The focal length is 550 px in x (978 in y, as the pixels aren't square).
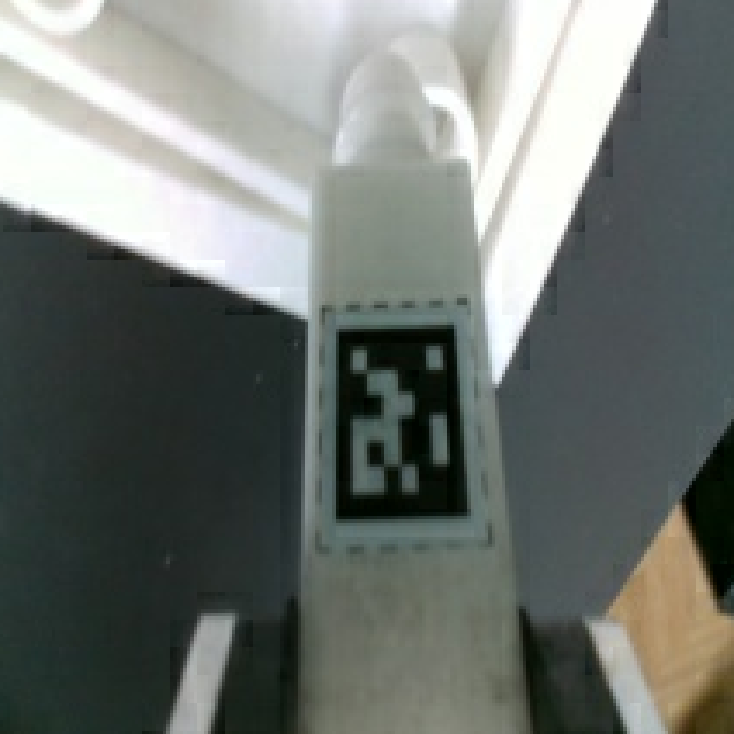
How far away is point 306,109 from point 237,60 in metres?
0.025

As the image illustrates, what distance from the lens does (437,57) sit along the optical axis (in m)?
0.174

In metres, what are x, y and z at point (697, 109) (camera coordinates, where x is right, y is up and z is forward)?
(0.128, 0.056, 0.211)

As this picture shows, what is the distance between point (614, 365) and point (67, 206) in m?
0.232

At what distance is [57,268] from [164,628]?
15.0 cm

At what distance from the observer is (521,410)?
268 mm

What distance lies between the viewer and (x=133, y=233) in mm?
183

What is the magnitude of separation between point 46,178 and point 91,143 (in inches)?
0.64

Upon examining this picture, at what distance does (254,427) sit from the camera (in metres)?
0.262

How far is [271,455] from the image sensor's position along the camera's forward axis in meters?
0.271

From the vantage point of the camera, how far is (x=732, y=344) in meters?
0.262

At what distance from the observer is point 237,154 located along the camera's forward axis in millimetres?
177

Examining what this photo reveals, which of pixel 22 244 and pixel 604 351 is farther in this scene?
pixel 604 351

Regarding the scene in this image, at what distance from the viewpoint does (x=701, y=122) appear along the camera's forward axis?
21.4 centimetres

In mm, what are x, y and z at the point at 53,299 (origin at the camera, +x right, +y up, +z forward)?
(-129, 16, 226)

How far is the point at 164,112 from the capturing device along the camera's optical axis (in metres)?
0.170

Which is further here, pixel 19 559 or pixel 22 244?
pixel 19 559

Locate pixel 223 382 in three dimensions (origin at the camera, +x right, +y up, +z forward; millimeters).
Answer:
(-66, -4, 250)

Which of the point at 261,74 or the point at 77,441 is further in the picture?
the point at 77,441

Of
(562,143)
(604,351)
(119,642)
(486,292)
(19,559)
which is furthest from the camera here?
(119,642)

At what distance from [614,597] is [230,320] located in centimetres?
25.2

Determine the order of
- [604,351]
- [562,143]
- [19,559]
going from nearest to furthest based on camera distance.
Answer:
[562,143] < [604,351] < [19,559]

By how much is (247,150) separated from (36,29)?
62 millimetres
